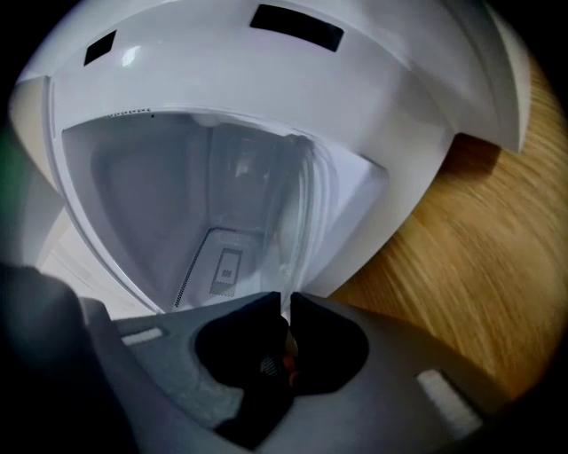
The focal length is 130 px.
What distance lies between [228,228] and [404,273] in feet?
1.277

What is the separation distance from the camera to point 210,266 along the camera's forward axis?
0.290 metres

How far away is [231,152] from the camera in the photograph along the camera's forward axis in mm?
220

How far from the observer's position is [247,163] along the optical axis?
23.9 cm

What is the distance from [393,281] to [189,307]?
0.303m

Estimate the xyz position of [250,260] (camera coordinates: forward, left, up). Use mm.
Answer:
(339, 87, -91)

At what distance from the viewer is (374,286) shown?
0.082 m

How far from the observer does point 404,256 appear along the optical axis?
6.6cm

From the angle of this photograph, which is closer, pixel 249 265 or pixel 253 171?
pixel 253 171

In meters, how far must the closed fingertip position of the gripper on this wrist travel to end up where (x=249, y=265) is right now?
0.240

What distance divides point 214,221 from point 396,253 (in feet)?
1.277

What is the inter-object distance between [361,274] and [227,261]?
31.0 centimetres

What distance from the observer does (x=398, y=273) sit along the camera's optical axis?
0.221 feet

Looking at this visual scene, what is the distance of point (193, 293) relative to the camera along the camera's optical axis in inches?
8.80

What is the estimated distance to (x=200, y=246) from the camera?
1.008 ft

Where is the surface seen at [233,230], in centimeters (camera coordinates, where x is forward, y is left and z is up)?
(37.9, 14.7, -1.6)

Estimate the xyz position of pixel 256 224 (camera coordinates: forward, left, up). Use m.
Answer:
(0.374, 0.079, 0.002)

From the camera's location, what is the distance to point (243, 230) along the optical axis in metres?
0.384

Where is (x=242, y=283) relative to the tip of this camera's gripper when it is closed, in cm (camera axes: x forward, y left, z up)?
(18.2, 8.8, -8.1)

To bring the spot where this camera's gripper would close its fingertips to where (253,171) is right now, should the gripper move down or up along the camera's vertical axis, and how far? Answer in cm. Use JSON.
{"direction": "up", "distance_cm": 16.1}

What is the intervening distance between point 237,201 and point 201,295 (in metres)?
0.225

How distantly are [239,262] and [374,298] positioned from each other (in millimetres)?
308
